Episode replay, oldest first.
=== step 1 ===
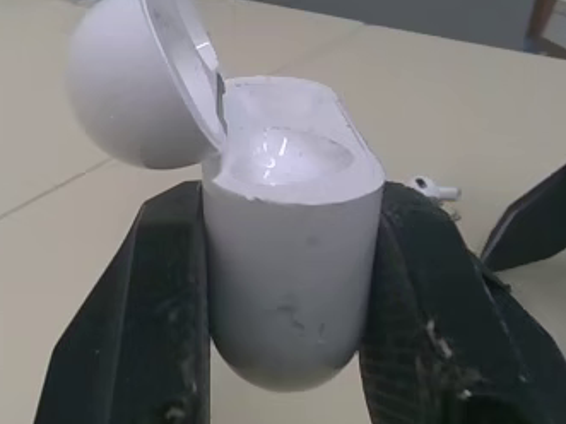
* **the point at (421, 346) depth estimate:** 0.07m
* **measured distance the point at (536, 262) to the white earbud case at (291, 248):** 0.23m
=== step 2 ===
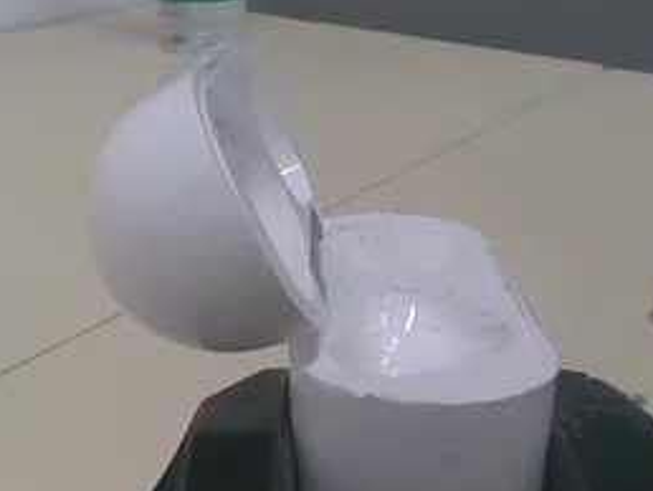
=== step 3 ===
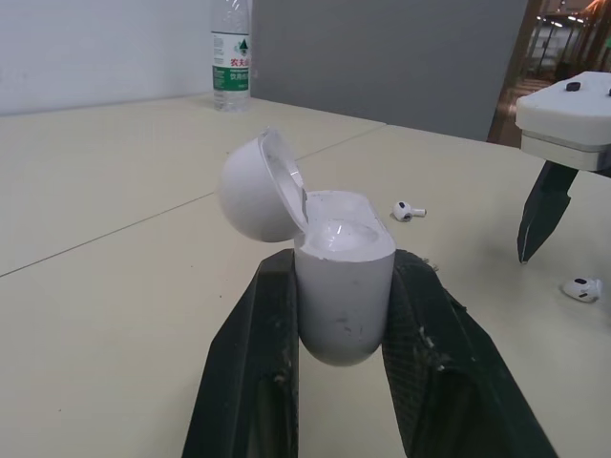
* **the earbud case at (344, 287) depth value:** 0.07m
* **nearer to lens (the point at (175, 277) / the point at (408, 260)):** the point at (408, 260)
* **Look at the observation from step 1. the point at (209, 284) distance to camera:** 0.08m
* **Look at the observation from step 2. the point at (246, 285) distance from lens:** 0.07m
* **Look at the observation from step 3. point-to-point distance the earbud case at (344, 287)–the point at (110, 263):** 0.20m
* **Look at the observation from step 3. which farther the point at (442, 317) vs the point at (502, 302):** the point at (502, 302)
